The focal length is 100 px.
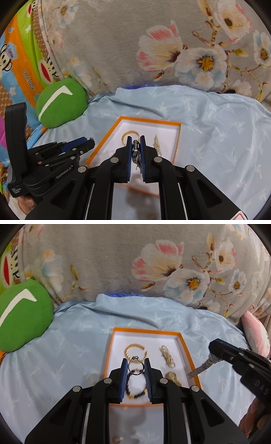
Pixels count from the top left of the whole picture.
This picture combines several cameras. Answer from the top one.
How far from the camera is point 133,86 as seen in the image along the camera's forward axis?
1.549ft

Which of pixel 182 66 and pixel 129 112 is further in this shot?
pixel 129 112

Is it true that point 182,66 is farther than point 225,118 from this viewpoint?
Yes

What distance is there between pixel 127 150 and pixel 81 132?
0.363 meters

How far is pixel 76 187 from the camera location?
4.2 cm

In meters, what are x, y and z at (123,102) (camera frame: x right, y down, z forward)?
(-0.054, -0.048, 0.432)

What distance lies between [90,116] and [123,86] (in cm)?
20.7

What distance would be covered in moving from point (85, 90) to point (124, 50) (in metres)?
0.359

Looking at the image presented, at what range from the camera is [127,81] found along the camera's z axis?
1.524 ft

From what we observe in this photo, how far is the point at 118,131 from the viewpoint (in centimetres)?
35.2

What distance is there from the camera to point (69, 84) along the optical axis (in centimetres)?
51.6

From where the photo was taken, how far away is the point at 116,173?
0.212ft

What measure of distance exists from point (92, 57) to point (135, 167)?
465mm

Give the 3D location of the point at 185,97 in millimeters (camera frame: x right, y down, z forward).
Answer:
(176, -57, 339)

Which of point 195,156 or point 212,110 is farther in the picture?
point 212,110

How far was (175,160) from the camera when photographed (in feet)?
0.743

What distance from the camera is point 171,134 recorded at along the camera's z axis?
11.54 inches

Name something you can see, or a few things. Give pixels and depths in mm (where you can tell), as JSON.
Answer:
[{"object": "tray", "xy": [101, 144], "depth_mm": 289}, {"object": "silver watch", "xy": [136, 153]}]
